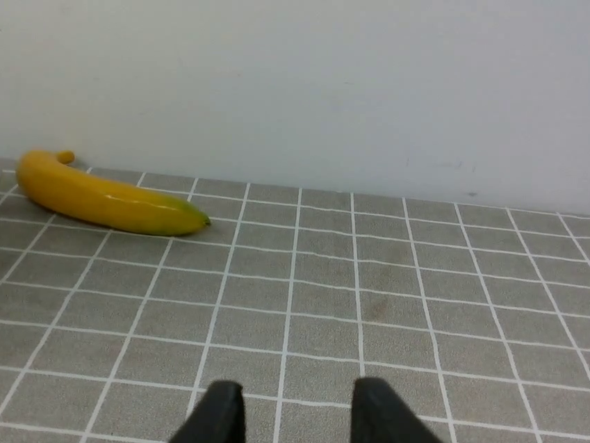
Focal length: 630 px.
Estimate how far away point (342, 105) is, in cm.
55.6
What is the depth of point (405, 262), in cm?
49.4
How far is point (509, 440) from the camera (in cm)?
34.1
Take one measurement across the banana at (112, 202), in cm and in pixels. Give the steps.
Physical size ≈ 15.4 cm
Edges: (20, 162), (185, 234)
Size in pixels = √((185 − 20)² + (234 − 162)²) = 180 px
